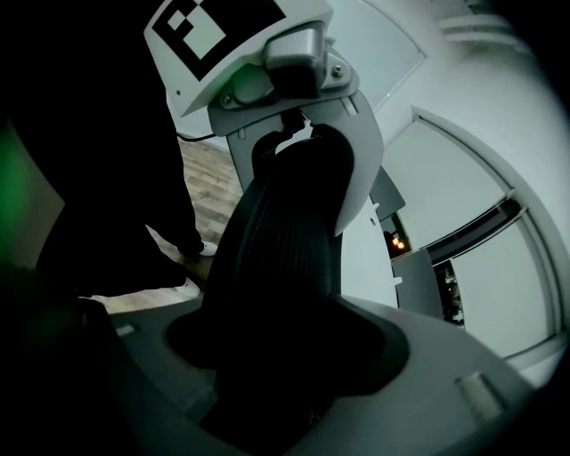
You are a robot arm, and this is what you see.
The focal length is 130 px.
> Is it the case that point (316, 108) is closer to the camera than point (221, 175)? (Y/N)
Y
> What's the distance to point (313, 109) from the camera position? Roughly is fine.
6 cm
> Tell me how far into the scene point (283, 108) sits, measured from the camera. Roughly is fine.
7 cm
